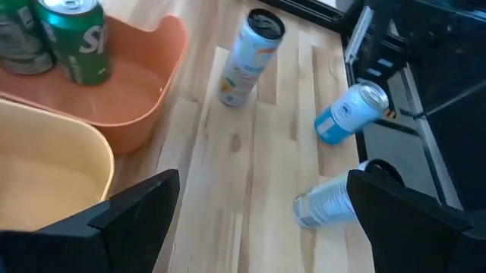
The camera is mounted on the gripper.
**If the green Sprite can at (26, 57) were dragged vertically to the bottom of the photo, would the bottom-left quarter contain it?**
Yes.

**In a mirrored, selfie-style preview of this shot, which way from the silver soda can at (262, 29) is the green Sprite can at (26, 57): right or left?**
Right.

